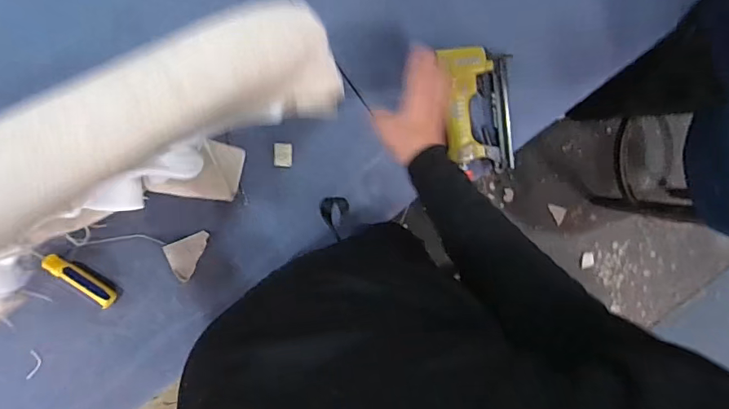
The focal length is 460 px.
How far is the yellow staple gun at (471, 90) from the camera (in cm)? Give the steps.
Edges: (466, 46), (482, 176)
Real size ≈ 20.4 cm
Size in the image = √((482 - 466)² + (176 - 46)²) = 131 px
Distance = focal length · real size / size in the image = 460 · 20.4 / 131 = 71.6 cm
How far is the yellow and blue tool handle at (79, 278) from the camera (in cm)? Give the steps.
Edges: (45, 255), (115, 302)
Real size ≈ 12.7 cm
Size in the image = √((115 - 45)² + (302 - 255)²) = 84 px
Distance = focal length · real size / size in the image = 460 · 12.7 / 84 = 69.5 cm
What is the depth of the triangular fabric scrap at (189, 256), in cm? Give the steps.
Edges: (164, 254), (210, 236)
Real size ≈ 7.8 cm
Size in the image = √((210 - 164)² + (254 - 236)²) = 49 px
Distance = focal length · real size / size in the image = 460 · 7.8 / 49 = 73.2 cm
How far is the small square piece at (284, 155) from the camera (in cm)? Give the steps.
Edges: (283, 142), (283, 167)
Real size ≈ 3.9 cm
Size in the image = 167 - 142 = 25 px
Distance = focal length · real size / size in the image = 460 · 3.9 / 25 = 71.8 cm
